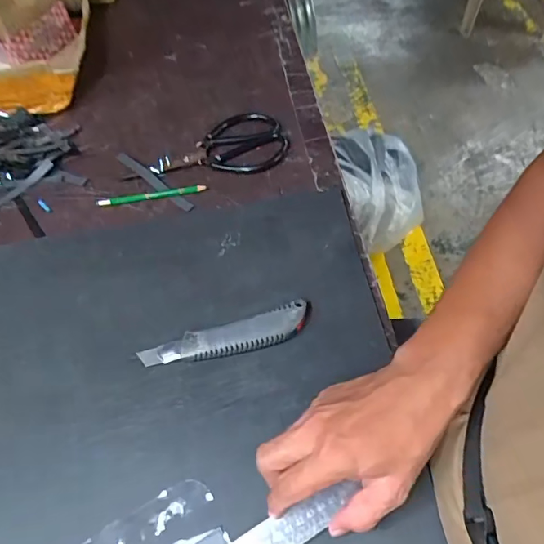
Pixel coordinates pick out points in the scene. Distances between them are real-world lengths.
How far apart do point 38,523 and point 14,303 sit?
0.227 metres

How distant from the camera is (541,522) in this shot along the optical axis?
0.249m

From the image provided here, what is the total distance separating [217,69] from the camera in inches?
29.66

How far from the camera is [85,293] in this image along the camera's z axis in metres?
0.501

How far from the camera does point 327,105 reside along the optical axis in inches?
74.23

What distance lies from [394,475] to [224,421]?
157 millimetres

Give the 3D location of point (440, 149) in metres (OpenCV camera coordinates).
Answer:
(0.620, -0.452, 1.684)

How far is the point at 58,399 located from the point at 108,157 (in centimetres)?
32.8

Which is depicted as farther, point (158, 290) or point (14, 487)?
point (158, 290)

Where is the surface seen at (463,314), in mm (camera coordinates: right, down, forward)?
(148, 32, 354)

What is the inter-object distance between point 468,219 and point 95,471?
1418mm

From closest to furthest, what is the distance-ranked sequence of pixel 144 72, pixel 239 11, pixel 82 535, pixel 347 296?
pixel 82 535, pixel 347 296, pixel 144 72, pixel 239 11

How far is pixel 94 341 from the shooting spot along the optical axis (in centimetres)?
47.1

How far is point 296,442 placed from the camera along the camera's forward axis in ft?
1.101

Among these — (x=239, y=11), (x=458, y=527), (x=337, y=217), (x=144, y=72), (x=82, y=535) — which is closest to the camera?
(x=458, y=527)

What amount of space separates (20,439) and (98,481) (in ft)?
0.284

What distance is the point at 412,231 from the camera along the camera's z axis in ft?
4.650

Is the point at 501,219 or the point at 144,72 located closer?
the point at 501,219

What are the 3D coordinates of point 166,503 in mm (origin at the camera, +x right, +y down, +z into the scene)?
(-88, 192, 380)

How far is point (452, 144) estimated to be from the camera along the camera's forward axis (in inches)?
66.96

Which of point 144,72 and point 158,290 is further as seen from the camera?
point 144,72

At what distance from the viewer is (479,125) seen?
175.1 cm

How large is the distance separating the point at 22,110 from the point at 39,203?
19.9cm
